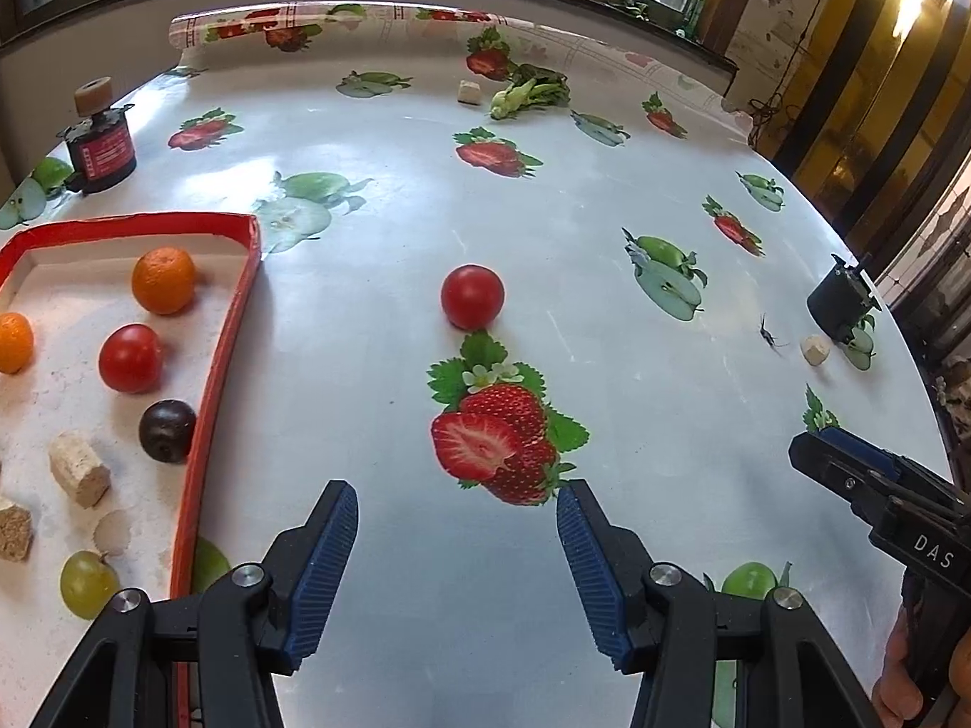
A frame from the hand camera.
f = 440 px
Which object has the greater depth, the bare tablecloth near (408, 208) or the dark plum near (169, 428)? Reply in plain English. Given the bare tablecloth near (408, 208) and the dark plum near (169, 428), the farther one from the lens is the bare tablecloth.
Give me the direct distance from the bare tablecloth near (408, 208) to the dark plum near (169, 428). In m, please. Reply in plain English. The Euclidean distance from the bare tablecloth near (408, 208) to the dark plum near (169, 428) measures 0.204 m.
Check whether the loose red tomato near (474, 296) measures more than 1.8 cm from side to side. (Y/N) Y
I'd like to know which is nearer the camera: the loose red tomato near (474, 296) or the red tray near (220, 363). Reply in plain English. Comparing the loose red tomato near (474, 296) with the red tray near (220, 363), the nearer to the camera is the red tray.
